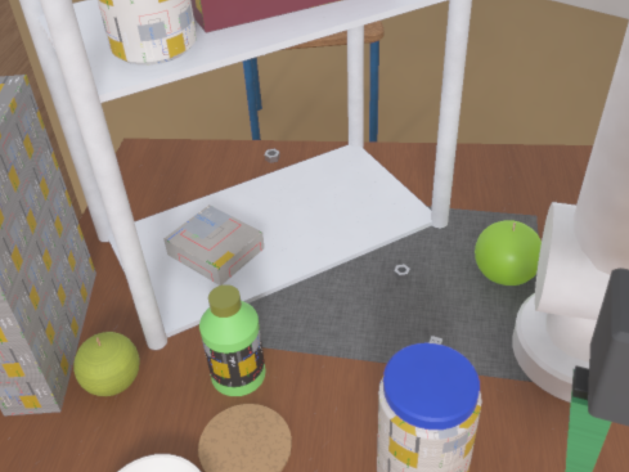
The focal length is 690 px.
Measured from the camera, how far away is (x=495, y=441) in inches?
25.53

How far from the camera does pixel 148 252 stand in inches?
33.45

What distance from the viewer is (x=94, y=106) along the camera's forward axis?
544 millimetres

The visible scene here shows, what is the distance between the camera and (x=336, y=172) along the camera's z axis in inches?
37.56

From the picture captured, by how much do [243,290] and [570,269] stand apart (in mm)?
363

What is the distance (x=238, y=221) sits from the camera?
2.762ft

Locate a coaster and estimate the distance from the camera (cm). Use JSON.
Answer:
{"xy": [245, 446], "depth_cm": 65.0}

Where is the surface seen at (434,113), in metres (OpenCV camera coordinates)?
(0.433, -0.443, 2.485)

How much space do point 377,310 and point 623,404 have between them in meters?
0.461

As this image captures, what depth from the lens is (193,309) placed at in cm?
77.7

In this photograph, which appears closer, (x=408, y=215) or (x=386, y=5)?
(x=386, y=5)

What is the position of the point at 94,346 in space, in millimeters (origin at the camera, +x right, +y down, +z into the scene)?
(-217, 109, 676)

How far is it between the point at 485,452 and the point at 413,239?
291 millimetres

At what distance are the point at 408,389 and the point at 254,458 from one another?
7.53 inches

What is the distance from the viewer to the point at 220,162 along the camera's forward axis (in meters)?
0.997

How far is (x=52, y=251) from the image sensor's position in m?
0.692

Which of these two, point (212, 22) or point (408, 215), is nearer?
point (212, 22)
